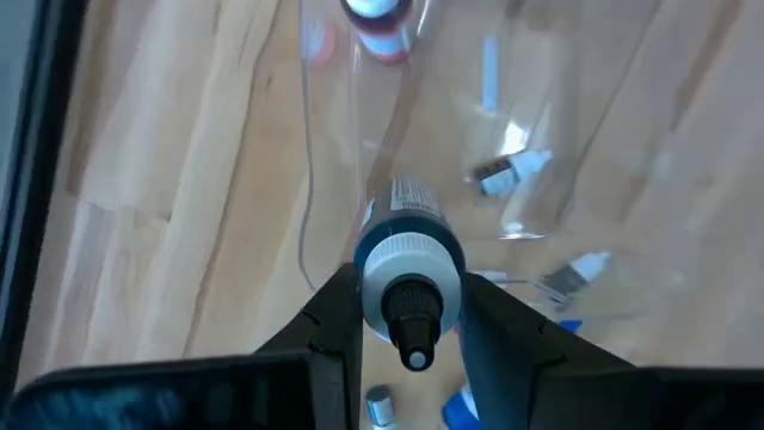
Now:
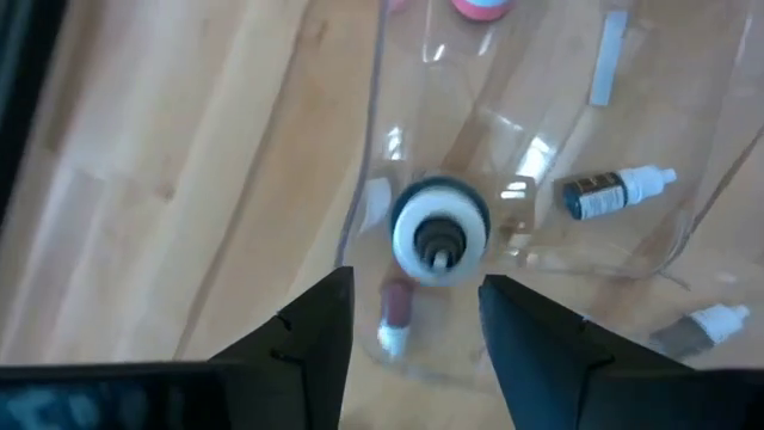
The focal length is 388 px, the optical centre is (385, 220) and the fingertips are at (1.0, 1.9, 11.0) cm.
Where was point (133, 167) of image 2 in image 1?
[136, 199]
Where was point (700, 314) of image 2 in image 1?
[576, 262]
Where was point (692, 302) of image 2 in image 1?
[574, 253]
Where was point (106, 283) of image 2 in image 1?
[126, 293]
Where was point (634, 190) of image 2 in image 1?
[521, 171]
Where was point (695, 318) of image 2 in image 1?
[573, 265]
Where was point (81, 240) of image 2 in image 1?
[102, 262]
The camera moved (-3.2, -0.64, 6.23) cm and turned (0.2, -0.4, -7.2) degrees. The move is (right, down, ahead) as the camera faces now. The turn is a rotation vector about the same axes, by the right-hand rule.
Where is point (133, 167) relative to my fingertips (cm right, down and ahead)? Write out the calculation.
Match in image 1: (136, 199)
Lens distortion: small
Without the rotation = (136, 199) rotated by (-0.2, 0.4, 7.2) degrees = (144, 170)
Shift in x = 144 - 133 = 11 px
Pixels from centre = 144 - 385 = -241 px
Depth = (focal length * move right - pixels from centre * move ahead) / shift = (388 * (-3.2) - (-241) * 6.23) / 11 = (-1241.6 - (-1501.43)) / 11 = 259.83 / 11 = 23.6 cm
Right of the camera: about -15.5 cm
Down from the camera: about -3.2 cm
Offset = (right, down, depth) - fingertips = (-15.5, -3.2, 23.6) - (1.0, 1.9, 11.0) = (-16.5, -5.1, 12.6) cm
Is that point where the fingertips would close? no
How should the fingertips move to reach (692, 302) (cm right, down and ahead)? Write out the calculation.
Match in image 1: (574, 253)
Lens distortion: small
Without the rotation = (574, 253) rotated by (-0.2, 0.4, 7.2) degrees = (572, 278)
Shift in x = 572 - 692 = -120 px
Pixels from centre = 572 - 385 = 187 px
Depth = (focal length * move right - pixels from centre * move ahead) / shift = (388 * (-3.2) - 187 * 6.23) / (-120) = (-1241.6 - 1165.01) / (-120) = -2406.61 / (-120) = 20.1 cm
Right of the camera: about 16.2 cm
Down from the camera: about 4.3 cm
Offset = (right, down, depth) - fingertips = (16.2, 4.3, 20.1) - (1.0, 1.9, 11.0) = (15.2, 2.4, 9.1) cm
Is that point where the fingertips would close? no
